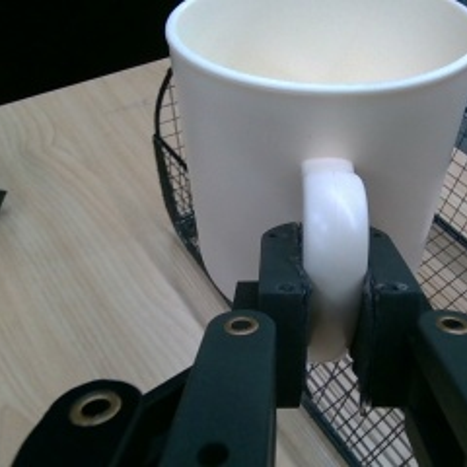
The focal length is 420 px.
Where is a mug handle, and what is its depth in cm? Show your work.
Location: (335, 203)
Edge pixels: (302, 259), (366, 259)
Size in the image = 366 - 302 = 64 px
Physical size ≈ 1.2 cm
Depth = focal length · physical size / size in the image = 420 · 1.2 / 64 = 7.9 cm
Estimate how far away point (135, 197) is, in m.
0.383
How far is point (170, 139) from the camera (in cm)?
43.9
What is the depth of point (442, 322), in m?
0.072
